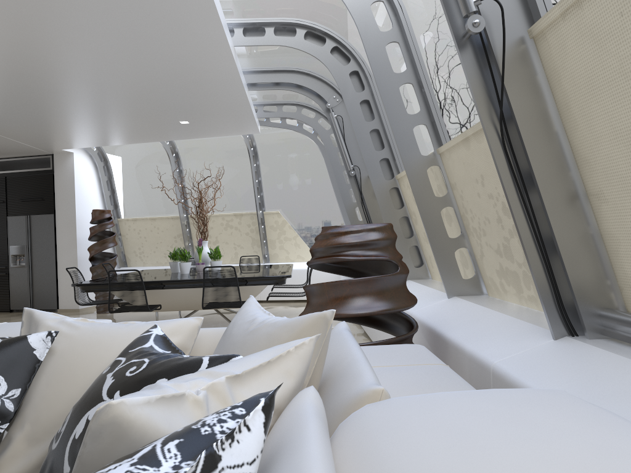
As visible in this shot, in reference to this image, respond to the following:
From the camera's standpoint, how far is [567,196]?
2099 mm

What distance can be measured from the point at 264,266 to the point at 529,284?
19.3 feet

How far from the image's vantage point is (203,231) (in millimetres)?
7751

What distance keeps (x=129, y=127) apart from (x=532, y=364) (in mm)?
7238

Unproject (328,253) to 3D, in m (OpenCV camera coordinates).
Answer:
(0.07, 0.09, 2.90)

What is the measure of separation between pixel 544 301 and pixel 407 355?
1.93 ft

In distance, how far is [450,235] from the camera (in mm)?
4093

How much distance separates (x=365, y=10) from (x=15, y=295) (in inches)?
362

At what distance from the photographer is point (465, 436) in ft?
2.72

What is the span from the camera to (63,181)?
9.98 metres

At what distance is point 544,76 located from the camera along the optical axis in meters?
2.10

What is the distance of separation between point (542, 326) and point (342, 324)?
102 cm

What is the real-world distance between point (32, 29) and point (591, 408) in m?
4.74

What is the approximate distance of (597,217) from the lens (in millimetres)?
2051

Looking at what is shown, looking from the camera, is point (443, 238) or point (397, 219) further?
point (397, 219)

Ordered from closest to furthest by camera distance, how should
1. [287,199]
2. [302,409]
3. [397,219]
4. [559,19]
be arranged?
1. [302,409]
2. [559,19]
3. [397,219]
4. [287,199]

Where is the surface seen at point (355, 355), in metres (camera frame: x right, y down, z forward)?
(0.10, 0.31, 1.44)

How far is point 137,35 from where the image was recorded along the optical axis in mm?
4523

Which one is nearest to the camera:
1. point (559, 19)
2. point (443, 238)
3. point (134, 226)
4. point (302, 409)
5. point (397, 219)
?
point (302, 409)

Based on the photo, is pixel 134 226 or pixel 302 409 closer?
pixel 302 409

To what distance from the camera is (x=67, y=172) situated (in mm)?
9959

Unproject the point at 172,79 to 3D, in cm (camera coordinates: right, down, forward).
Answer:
(-151, -166, 575)

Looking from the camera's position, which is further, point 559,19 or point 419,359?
point 419,359
